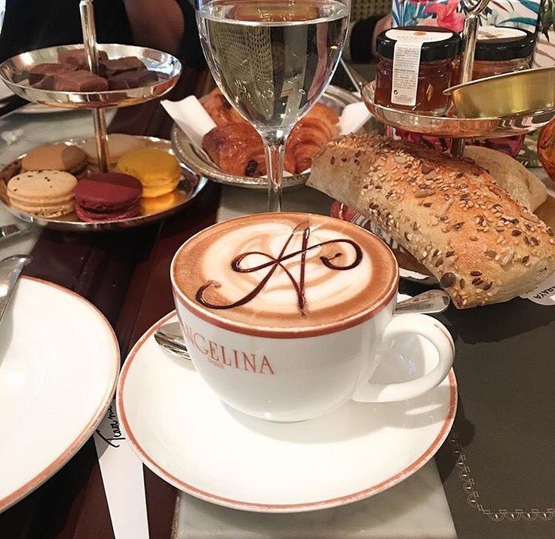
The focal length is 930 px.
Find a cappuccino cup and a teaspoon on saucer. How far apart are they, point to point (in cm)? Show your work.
Cappuccino cup: at (295, 314), depth ≈ 38.7 cm
Teaspoon on saucer: at (403, 307), depth ≈ 44.6 cm
Offset across the image ≈ 5.3 cm
Depth offset = 44.6 - 38.7 = 5.9 cm
Distance = √(offset across the image² + depth offset²) = √(5.3² + 5.9²) = 7.9 cm
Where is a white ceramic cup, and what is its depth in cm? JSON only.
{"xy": [304, 360], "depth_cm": 38.6}
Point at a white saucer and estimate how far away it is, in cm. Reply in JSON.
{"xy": [276, 448], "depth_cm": 41.1}
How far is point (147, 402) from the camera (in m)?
0.428
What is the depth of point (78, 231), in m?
0.620
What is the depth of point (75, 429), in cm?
41.4
